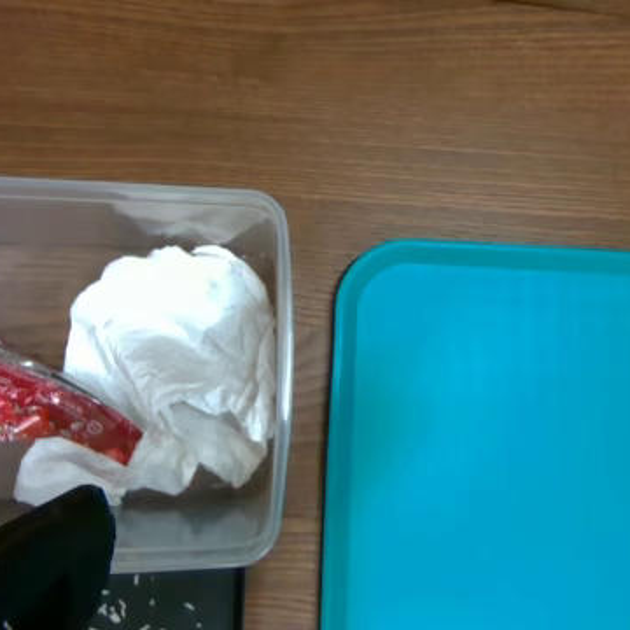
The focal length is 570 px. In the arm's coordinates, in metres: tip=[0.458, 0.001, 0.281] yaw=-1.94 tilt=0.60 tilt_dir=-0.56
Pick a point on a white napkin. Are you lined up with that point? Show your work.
White napkin: at (172, 324)
Going straight down, the gripper lands at: (330, 425)
Gap right in the image: about -0.098 m
Gap up in the image: about 0.062 m
Image right, in the arm's axes = (cos(yaw), sin(yaw)) = (cos(-1.94), sin(-1.94)) = (-0.361, -0.933)
Image up, in the arm's axes = (-sin(yaw), cos(yaw)) = (0.933, -0.361)
Move = gap right * image right + gap up * image up = -0.098 * (-0.361, -0.933) + 0.062 * (0.933, -0.361) = (0.093, 0.069) m
New position = tip + move = (0.458, 0.001) + (0.093, 0.069) = (0.551, 0.070) m
Distance to move = sqrt(0.093^2 + 0.069^2) = 0.116 m
Lined up (within 0.02 m)? 0.116 >= 0.02, so no
